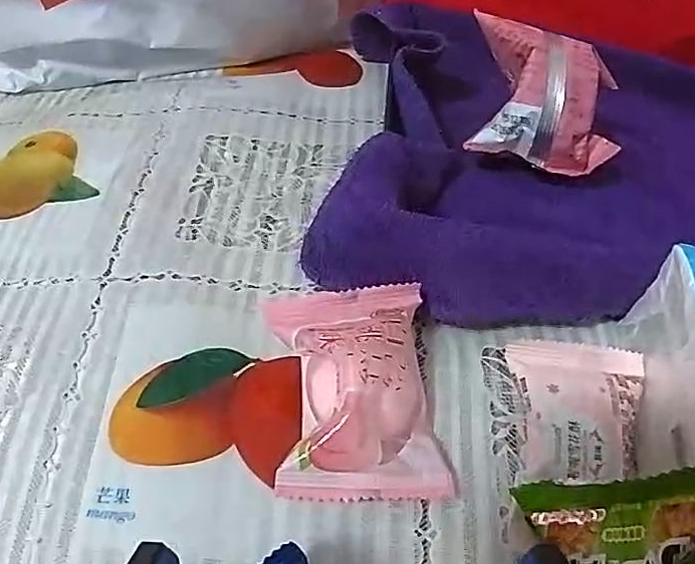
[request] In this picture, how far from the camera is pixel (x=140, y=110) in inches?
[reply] 12.6 in
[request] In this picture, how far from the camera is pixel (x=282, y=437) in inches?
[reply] 7.6 in
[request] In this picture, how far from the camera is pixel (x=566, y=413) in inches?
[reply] 7.1 in
